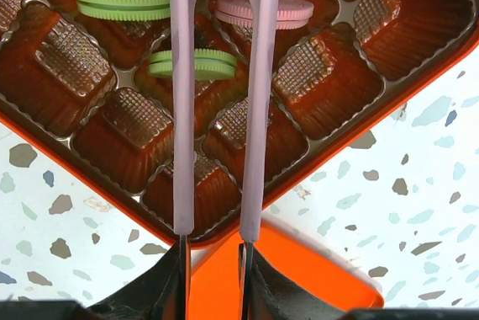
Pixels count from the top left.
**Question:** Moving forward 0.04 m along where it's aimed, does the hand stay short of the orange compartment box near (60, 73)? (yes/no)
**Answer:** yes

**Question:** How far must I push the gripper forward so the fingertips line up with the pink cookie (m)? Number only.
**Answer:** 0.064

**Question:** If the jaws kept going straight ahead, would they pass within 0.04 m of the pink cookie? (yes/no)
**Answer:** no

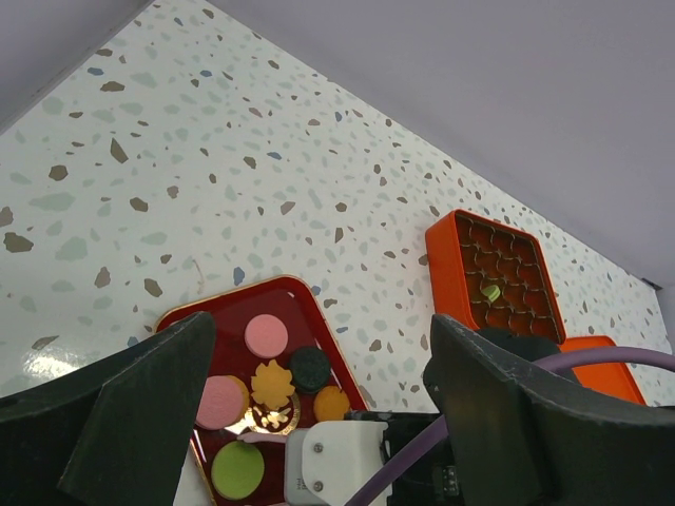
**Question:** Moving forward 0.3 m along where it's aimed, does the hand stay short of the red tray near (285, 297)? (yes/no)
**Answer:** no

